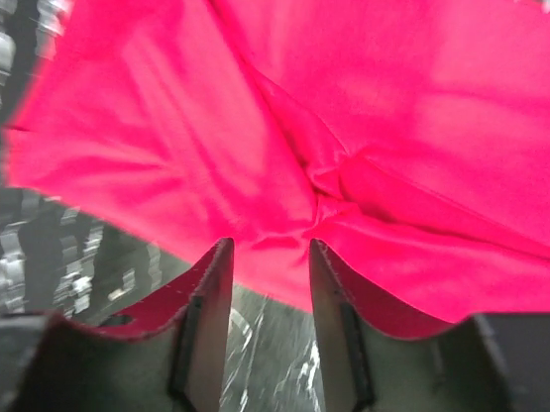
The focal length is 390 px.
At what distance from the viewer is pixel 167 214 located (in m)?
0.26

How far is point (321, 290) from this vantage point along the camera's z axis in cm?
11.3

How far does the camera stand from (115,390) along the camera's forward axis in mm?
49

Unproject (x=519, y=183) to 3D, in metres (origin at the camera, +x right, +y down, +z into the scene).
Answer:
(0.140, -0.013, 0.220)

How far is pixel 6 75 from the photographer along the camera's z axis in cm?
29.9

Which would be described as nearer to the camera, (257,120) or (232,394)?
(257,120)

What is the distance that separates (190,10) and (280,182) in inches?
4.91

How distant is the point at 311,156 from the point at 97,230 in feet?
0.57

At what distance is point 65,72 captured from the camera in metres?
0.27

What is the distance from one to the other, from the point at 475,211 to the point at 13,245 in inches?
13.57

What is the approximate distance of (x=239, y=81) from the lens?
240 mm

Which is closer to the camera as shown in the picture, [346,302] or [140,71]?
[346,302]

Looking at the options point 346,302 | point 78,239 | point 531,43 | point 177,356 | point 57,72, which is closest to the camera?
point 177,356

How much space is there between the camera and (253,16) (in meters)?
0.24

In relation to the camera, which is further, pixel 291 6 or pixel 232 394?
pixel 232 394

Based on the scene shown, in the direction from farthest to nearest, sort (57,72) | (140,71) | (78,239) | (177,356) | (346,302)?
(78,239)
(57,72)
(140,71)
(346,302)
(177,356)

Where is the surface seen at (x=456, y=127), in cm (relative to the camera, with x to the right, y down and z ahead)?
(10.7, -4.6, 22.6)

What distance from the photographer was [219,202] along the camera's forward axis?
0.814 ft

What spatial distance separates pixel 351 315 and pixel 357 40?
0.655ft

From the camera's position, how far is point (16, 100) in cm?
30.0

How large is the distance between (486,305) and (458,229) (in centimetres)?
4.7

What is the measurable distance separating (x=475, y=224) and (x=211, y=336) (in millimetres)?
186

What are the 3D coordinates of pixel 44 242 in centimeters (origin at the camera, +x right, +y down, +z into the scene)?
(-18.5, 2.9, 30.8)
